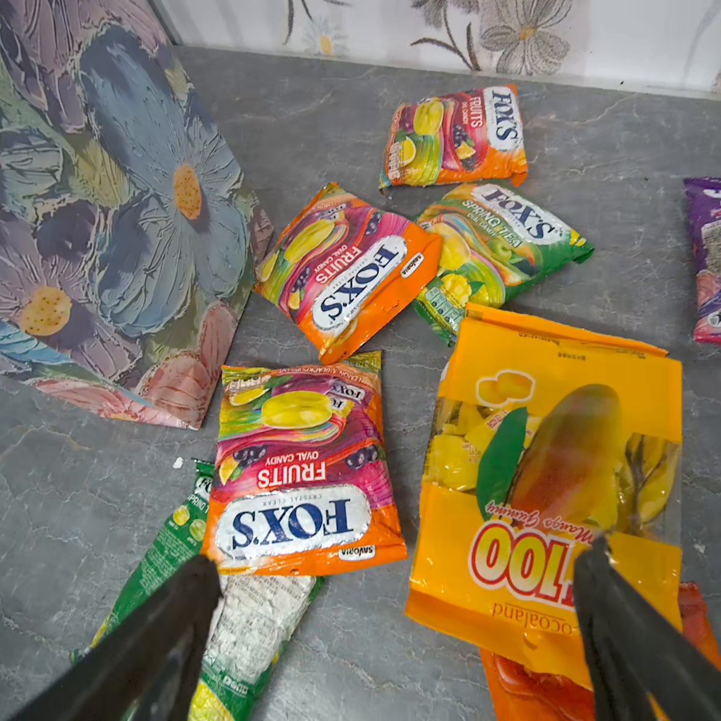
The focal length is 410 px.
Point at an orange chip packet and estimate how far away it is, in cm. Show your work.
Pixel: (349, 266)
Edge pixels: (295, 321), (396, 214)
Apparent size = sqrt((396 - 295)**2 + (321 - 214)**2) = 147 px
Physical size ~ 12.2 cm
Depth = focal length * physical size / apparent size = 410 * 12.2 / 147 = 34.0 cm
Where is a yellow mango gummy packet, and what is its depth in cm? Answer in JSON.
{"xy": [553, 452], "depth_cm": 22.8}
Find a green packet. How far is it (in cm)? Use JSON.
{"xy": [509, 244], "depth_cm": 33.2}
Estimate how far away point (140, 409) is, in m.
0.32
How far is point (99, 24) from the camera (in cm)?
22.1
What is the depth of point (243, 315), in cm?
39.3
